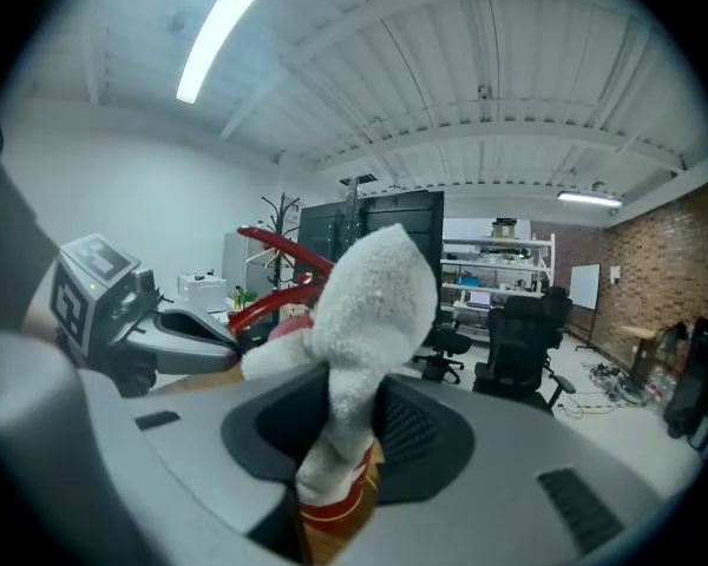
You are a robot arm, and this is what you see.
- I need to know: is point (271, 138) over 0.9 metres from the camera?
- yes
- Camera-to-point (450, 206) range?
- 2.98 metres
- What's the distance from my viewpoint to point (510, 346)?
- 0.97 metres
- In terms of distance from the camera, by what margin does point (190, 248) exceed point (309, 390)?
- 1.49 metres
- What depth would a depth sensor at the camera report for point (255, 126)?
- 1.63 metres
- How far does point (465, 137) lie from the point of view of this shot?
- 1.40 metres
- If you stretched a string from point (450, 206) straight to point (271, 138), how long would it be?
- 3.22 metres
